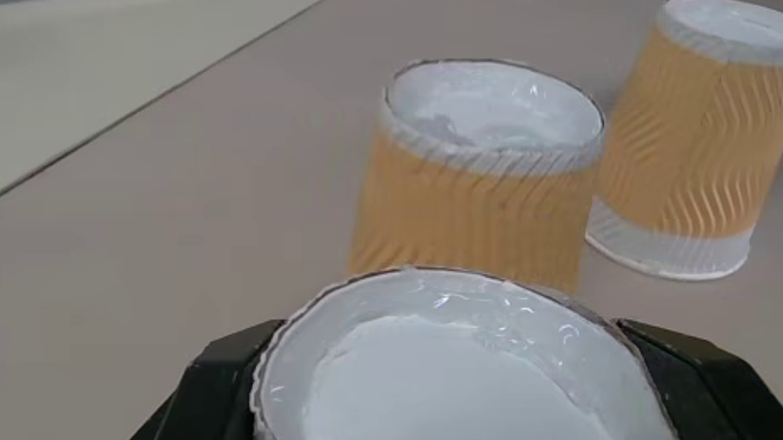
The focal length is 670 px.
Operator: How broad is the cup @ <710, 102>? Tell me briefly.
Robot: The estimated width of the cup @ <710, 102> is 6.0 cm.
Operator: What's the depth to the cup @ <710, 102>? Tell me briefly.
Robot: Relative to the camera, the cup @ <710, 102> sits at a depth of 21.8 cm.
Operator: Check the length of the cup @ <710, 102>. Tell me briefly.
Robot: Measured end to end, the cup @ <710, 102> is approximately 10.2 cm.
